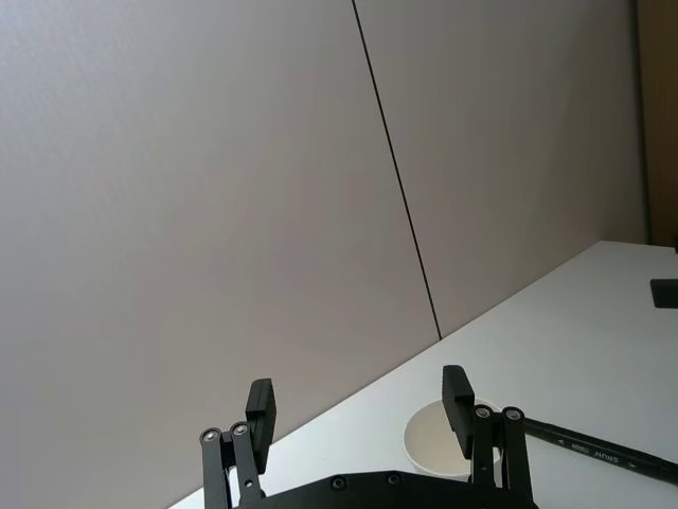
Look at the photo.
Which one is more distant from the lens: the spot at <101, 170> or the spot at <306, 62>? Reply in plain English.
The spot at <306, 62>, by depth.
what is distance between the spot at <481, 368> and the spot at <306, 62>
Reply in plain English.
46.9 centimeters or so.
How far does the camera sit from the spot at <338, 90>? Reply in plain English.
Approximately 54.6 centimeters.
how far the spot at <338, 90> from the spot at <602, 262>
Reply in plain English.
That's roughly 57.8 centimeters.
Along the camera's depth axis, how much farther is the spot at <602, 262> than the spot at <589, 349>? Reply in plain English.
Estimated 20.4 centimeters.
